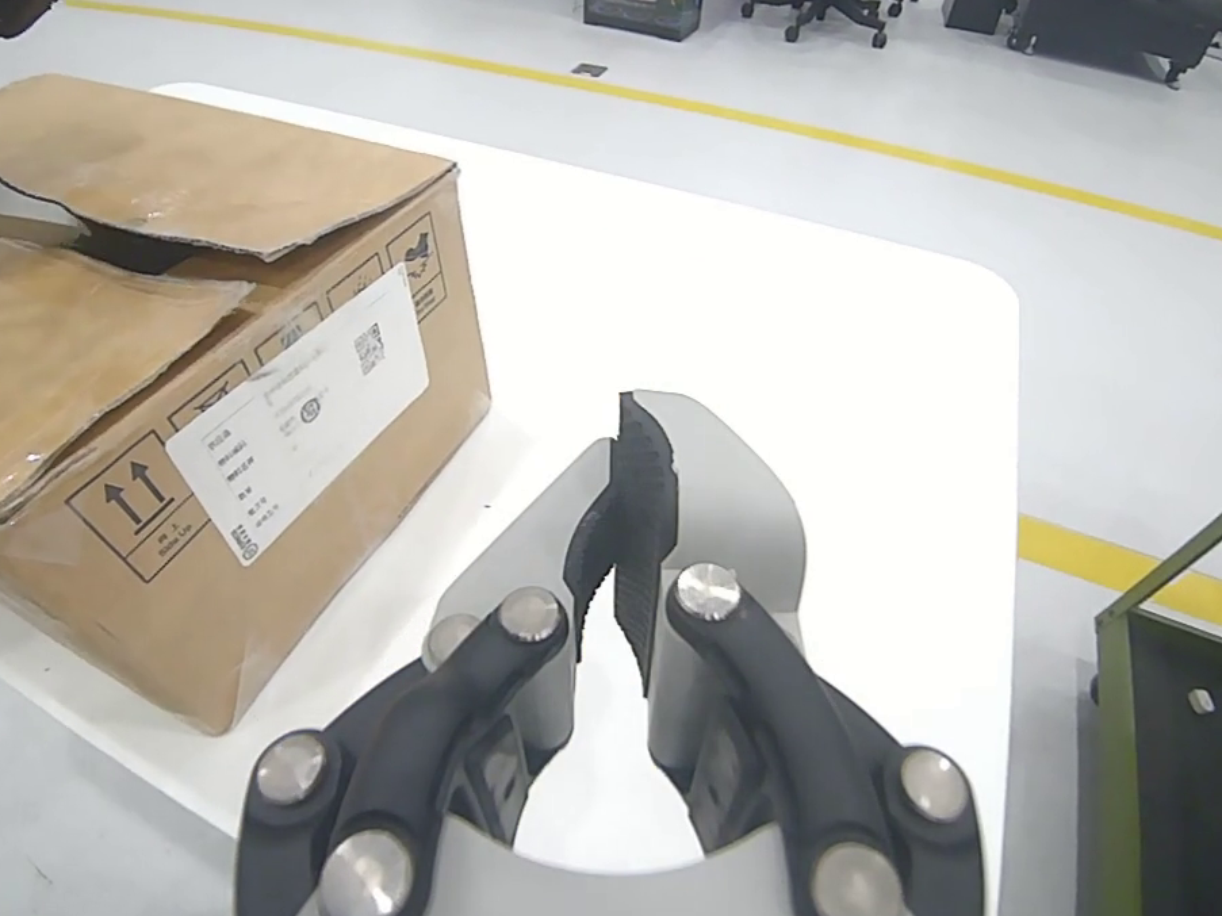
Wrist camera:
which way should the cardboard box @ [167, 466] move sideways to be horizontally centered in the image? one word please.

Right

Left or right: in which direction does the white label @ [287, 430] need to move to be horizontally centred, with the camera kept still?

Right

